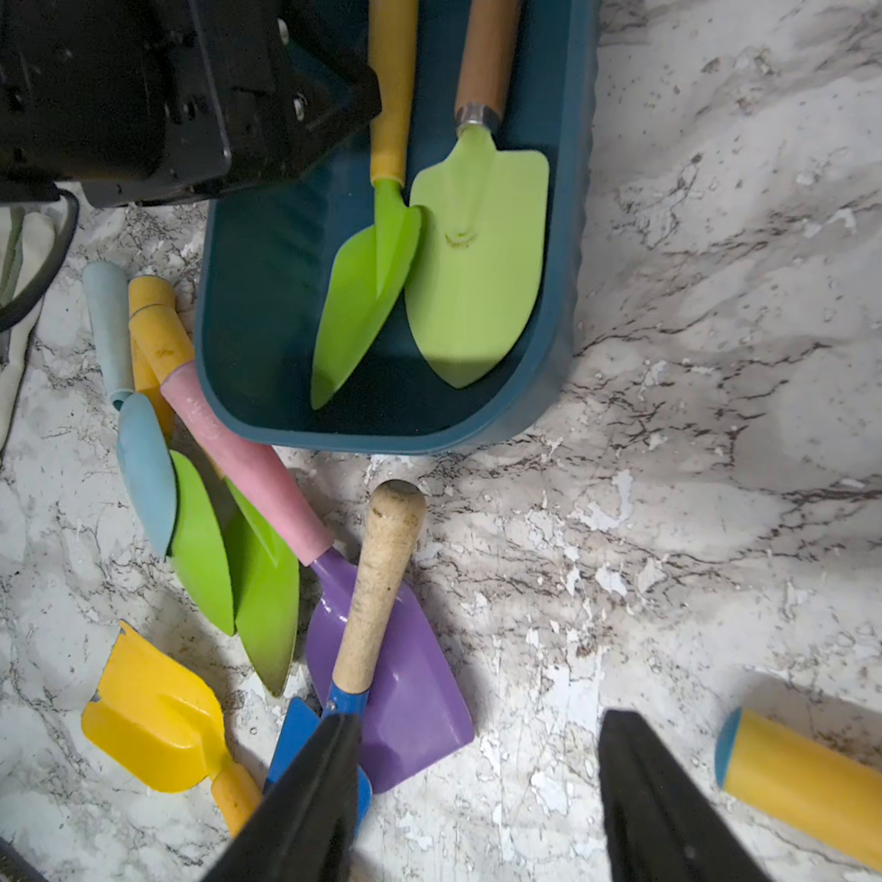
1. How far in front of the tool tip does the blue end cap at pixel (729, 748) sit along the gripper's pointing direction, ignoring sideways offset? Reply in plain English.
Counting only the direction the gripper points, the blue end cap at pixel (729, 748) is ahead of the jaw tips by 4.4 centimetres.
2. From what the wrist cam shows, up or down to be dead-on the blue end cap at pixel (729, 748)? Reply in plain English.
Per the wrist feed, pointing the jaws at the blue end cap at pixel (729, 748) needs a move down.
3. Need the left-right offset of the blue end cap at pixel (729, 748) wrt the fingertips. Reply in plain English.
Laterally, the blue end cap at pixel (729, 748) lies away from the gripper tips by 8.2 centimetres right.
